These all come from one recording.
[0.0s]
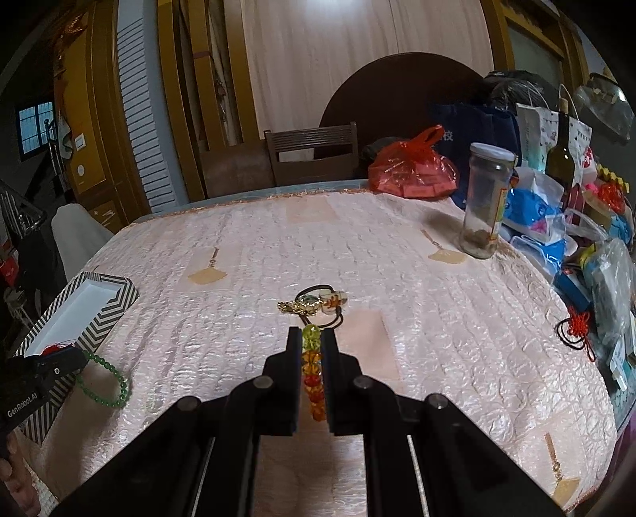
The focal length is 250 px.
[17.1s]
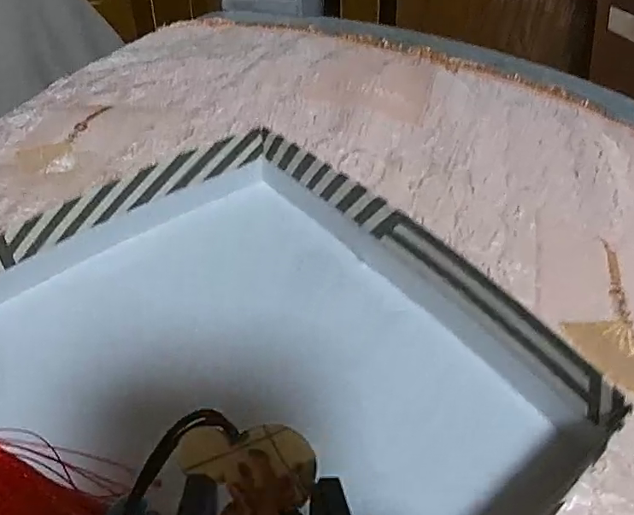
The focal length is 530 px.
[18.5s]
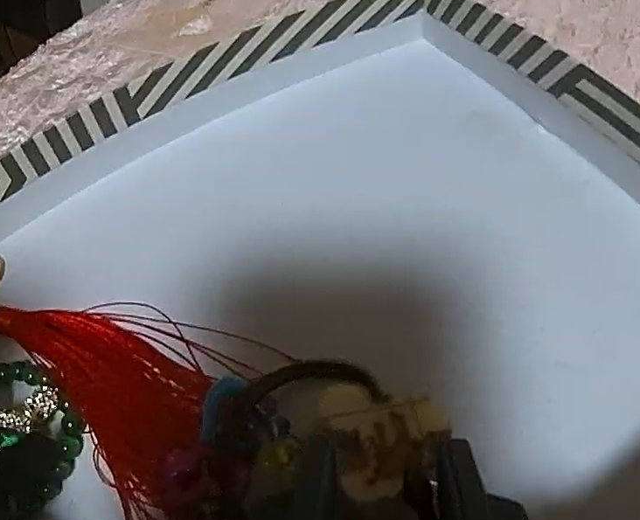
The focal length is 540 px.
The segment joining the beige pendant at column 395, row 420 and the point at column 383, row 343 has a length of 0.036 m.
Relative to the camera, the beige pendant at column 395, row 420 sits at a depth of 0.124 m.
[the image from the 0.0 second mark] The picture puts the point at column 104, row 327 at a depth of 0.270 m.
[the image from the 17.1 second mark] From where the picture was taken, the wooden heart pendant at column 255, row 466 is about 0.120 m away.
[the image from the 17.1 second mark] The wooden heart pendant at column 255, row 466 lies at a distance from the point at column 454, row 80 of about 0.428 m.
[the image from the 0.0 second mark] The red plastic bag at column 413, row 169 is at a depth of 0.492 m.
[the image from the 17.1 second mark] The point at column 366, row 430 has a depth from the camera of 0.188 m.
